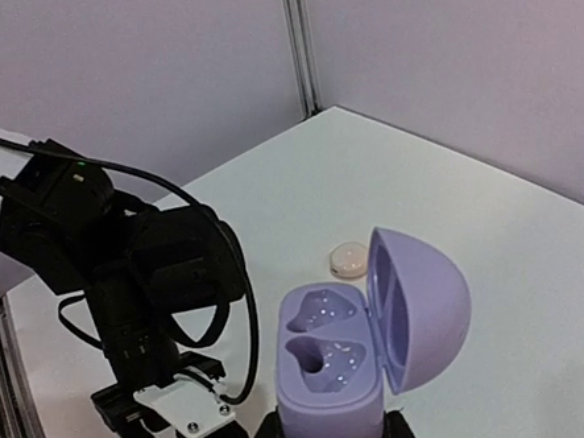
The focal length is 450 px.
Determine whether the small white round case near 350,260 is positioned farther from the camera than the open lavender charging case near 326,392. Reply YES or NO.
YES

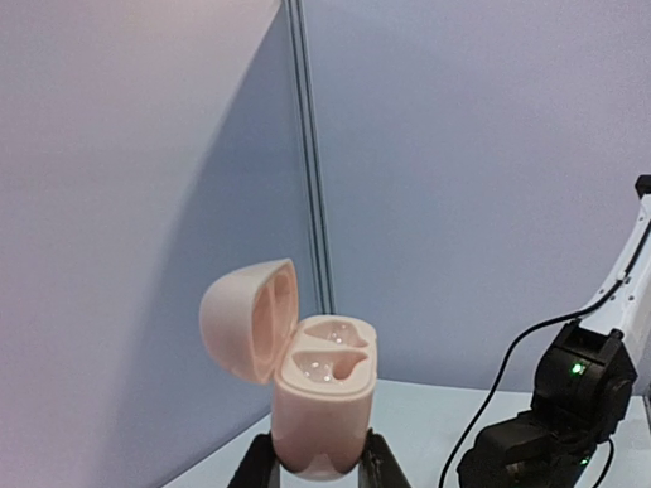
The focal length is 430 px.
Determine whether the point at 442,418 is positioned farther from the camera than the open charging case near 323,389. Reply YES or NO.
YES

